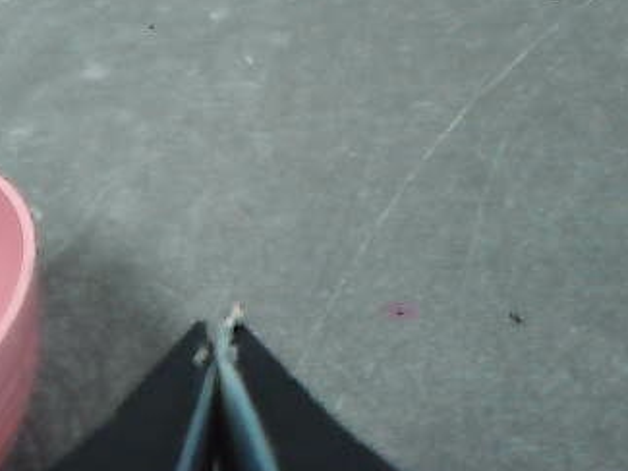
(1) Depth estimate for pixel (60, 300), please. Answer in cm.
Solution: Roughly 32.0 cm.
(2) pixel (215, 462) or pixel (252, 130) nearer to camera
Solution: Going with pixel (215, 462).
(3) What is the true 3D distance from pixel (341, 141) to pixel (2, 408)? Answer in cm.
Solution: It's about 21.6 cm.
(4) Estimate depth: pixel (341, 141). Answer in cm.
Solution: 38.8 cm, roughly.
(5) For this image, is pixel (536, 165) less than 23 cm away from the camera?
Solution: No.
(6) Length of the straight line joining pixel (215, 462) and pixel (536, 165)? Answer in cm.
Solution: 27.1 cm or so.
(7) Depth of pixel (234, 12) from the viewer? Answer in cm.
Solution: That's 50.4 cm.
